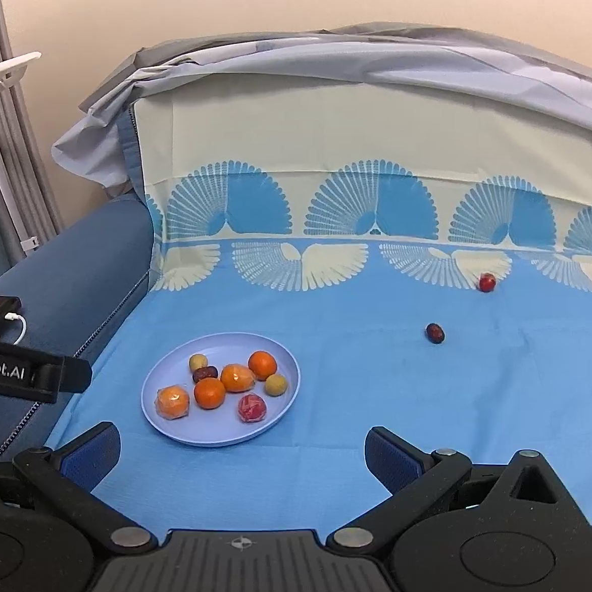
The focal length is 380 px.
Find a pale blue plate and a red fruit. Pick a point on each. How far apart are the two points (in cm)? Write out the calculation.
Pale blue plate: pixel (219, 427), depth ~ 42.7 cm
Red fruit: pixel (250, 406), depth ~ 41.4 cm
Offset across the image ~ 4.4 cm
Depth offset = 42.7 - 41.4 = 1.3 cm
Total distance = sqrt(offset across the image**2 + depth offset**2) = sqrt(4.4**2 + 1.3**2) = 4.6 cm
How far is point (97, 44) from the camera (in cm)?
74.4
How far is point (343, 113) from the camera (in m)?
0.621
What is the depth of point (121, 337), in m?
0.601
